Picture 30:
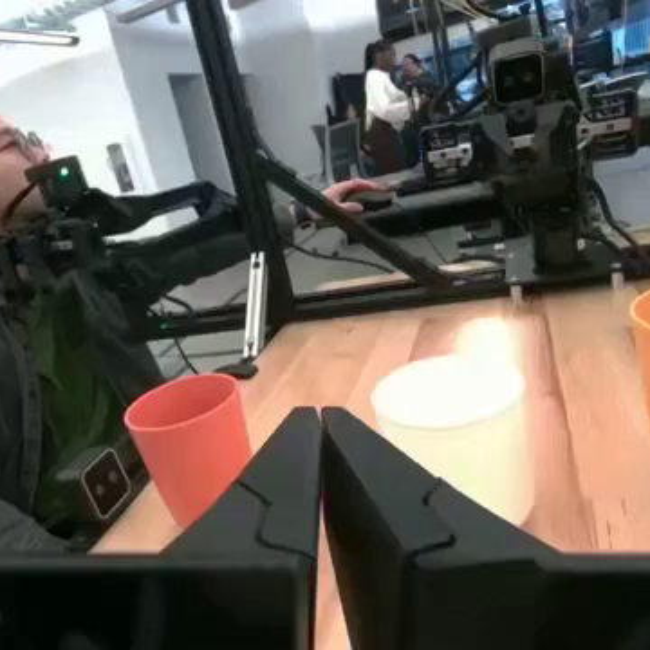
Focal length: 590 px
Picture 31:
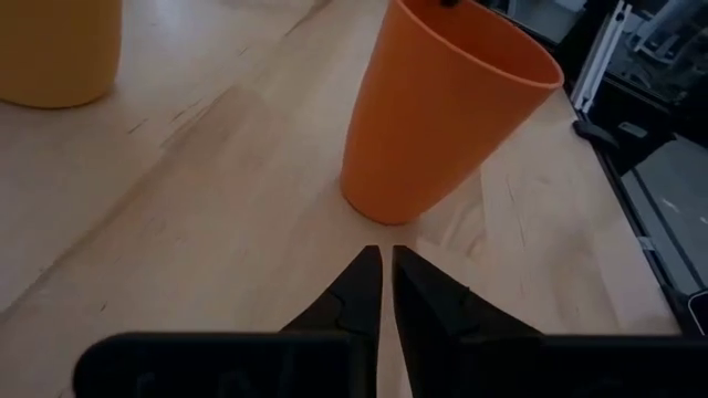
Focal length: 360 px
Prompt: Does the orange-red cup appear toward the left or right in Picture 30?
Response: Left

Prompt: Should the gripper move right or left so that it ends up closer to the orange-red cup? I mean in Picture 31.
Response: Right

